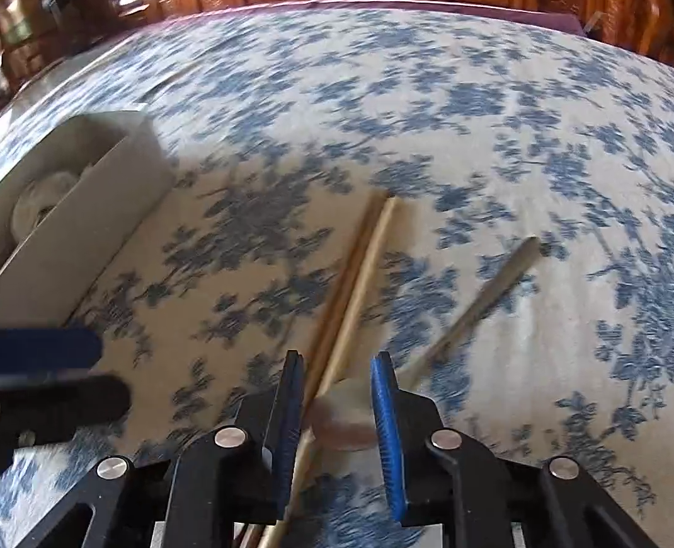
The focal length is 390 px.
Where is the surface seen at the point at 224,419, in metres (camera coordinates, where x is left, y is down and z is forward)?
(0.045, 0.058, 0.144)

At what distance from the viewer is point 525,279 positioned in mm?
168

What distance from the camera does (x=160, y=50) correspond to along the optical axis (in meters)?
0.509

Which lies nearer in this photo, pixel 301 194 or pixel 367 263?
pixel 367 263

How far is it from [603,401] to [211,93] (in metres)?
0.391

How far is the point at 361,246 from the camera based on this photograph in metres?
0.191

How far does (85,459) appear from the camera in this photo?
0.134 meters

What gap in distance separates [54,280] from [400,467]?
0.644 ft

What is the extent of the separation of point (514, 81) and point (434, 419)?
32.4 cm

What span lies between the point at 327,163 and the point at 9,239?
0.254 m

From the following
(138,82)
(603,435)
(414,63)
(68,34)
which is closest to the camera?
(603,435)

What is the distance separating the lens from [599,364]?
0.445 feet

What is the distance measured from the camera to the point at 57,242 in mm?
168

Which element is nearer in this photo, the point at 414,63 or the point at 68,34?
the point at 414,63

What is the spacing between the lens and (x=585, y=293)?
158 millimetres

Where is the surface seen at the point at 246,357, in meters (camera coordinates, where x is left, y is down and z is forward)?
(0.039, 0.036, 0.161)

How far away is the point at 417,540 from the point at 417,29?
0.493 metres

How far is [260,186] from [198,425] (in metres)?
0.146

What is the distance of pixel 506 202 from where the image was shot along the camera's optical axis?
0.200 meters

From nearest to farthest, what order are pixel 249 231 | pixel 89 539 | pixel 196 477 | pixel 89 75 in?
pixel 89 539, pixel 196 477, pixel 249 231, pixel 89 75

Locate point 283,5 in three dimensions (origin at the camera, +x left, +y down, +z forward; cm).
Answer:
(16.8, -84.1, 99.9)

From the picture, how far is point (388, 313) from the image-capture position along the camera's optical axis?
0.546 feet

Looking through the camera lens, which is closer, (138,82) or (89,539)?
(89,539)
